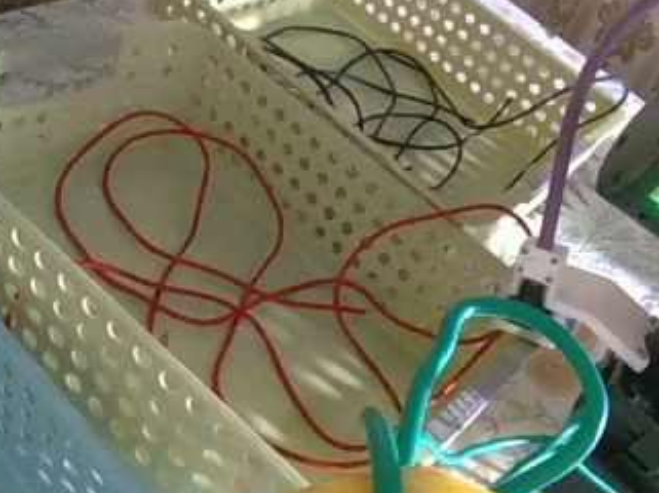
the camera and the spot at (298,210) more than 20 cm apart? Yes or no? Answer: yes
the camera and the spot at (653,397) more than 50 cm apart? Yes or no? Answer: no
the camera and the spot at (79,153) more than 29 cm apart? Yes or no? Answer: yes
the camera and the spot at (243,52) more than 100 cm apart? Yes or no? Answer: no
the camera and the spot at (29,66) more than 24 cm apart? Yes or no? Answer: yes
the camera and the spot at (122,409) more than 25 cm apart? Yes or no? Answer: yes
